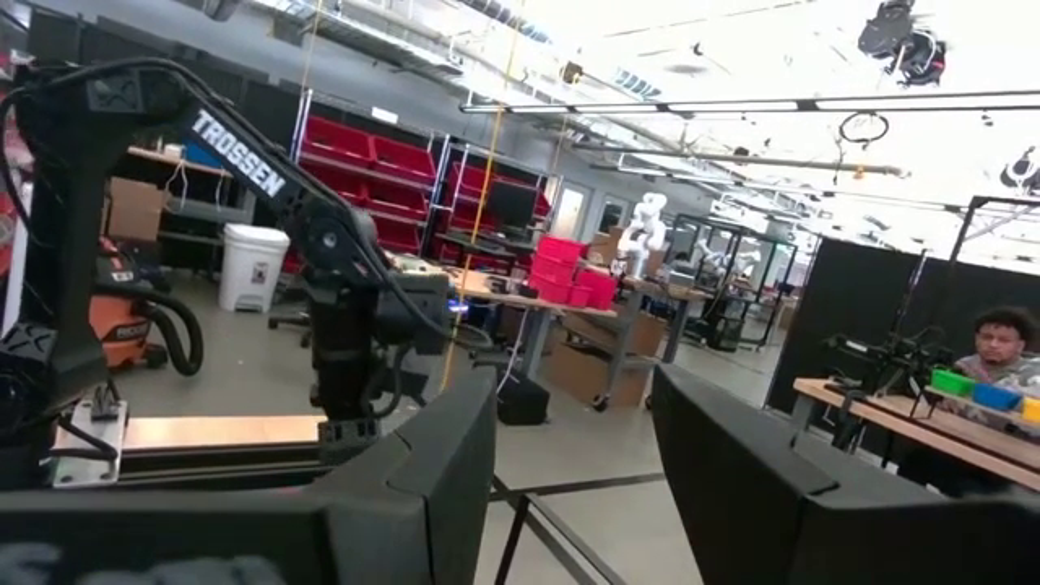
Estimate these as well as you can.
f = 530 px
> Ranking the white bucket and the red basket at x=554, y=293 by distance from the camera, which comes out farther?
The white bucket.
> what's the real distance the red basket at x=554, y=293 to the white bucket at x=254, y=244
About 2.22 m.
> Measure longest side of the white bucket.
About 0.60 m.
